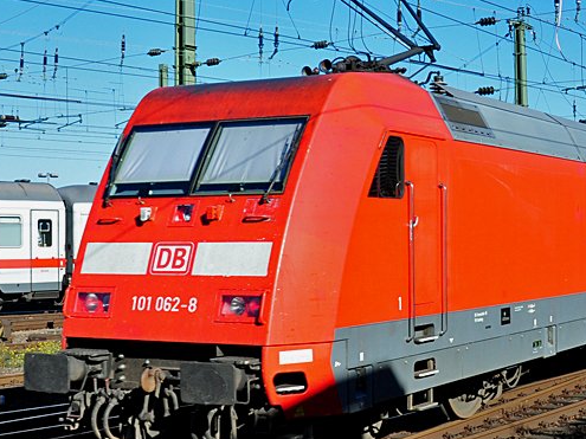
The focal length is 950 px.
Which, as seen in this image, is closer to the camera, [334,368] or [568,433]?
[334,368]

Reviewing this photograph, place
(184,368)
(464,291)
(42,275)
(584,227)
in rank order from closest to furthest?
(184,368)
(464,291)
(584,227)
(42,275)

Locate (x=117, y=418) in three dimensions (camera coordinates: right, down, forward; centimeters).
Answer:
(-143, 164, 802)

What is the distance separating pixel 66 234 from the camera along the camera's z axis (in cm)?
2722

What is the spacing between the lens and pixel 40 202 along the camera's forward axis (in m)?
26.6

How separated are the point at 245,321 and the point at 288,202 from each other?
980 mm

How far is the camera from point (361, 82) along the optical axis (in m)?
8.24

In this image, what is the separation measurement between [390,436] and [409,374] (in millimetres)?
1703

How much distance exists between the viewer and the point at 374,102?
8.24 m

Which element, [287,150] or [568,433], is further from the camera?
[568,433]

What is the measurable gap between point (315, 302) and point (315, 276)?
0.20m

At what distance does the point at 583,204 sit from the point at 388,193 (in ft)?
15.3

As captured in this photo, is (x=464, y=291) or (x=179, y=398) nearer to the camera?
(x=179, y=398)

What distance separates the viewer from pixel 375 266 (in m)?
7.96

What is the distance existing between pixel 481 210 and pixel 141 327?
3.65m

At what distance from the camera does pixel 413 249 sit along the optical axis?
8.43 m

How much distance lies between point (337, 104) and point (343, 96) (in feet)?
0.35

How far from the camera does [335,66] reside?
9.34 metres

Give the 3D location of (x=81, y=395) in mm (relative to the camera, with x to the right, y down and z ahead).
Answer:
(-1705, 1428, 7900)

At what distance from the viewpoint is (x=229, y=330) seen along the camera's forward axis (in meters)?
7.39

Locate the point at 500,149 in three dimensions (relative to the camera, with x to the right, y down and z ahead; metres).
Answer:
(2.20, -0.74, 9.97)

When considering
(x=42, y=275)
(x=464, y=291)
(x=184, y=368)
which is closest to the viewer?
(x=184, y=368)

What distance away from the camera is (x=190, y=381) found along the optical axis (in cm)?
717
